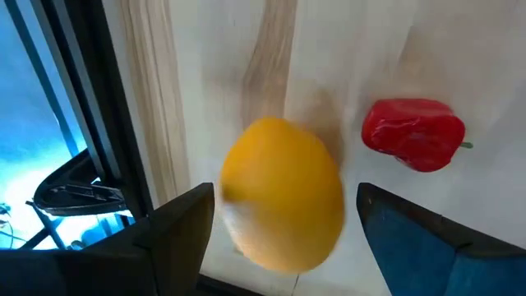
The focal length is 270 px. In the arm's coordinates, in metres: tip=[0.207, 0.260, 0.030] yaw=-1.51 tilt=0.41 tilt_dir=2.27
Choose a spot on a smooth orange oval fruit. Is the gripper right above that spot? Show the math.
Smooth orange oval fruit: pixel (282, 191)
Spot straight below the gripper: (289, 196)
Error right in the picture ≈ 0.001 m
Error up in the picture ≈ 0.013 m
Picture right, in the arm's axes = (cos(yaw), sin(yaw)) = (cos(-1.51), sin(-1.51)) = (0.061, -0.998)
Picture up, in the arm's axes = (-sin(yaw), cos(yaw)) = (0.998, 0.061)
Move = error right × picture right + error up × picture up = 0.001 × (0.061, -0.998) + 0.013 × (0.998, 0.061) = (0.013, 0.000) m
Target = tip + move = (0.207, 0.260) + (0.013, 0.000) = (0.220, 0.260) m
Distance to move = √(0.013² + 0.000²) = 0.013 m
Lined up (within 0.02 m)? 0.013 < 0.02, so yes
